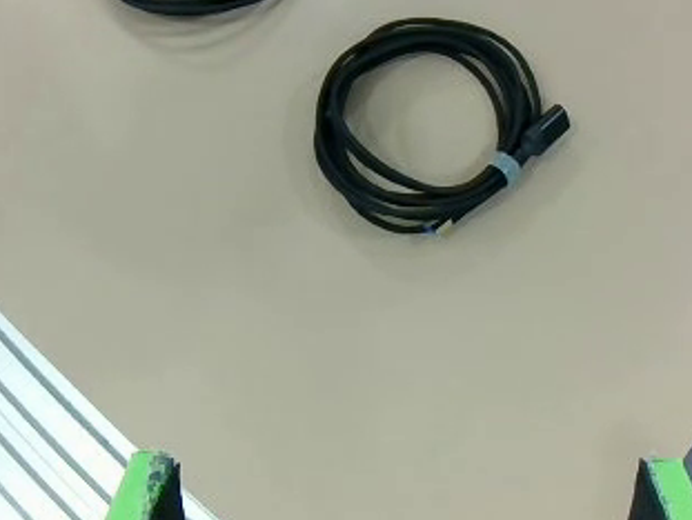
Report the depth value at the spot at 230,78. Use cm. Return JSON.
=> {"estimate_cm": 49.9}
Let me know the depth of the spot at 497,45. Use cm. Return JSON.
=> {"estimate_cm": 47.8}
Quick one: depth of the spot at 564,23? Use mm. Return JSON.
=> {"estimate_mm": 492}
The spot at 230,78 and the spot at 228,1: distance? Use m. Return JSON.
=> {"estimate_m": 0.054}
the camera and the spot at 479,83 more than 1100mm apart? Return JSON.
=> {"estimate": false}
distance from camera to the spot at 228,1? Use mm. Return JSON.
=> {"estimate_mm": 503}
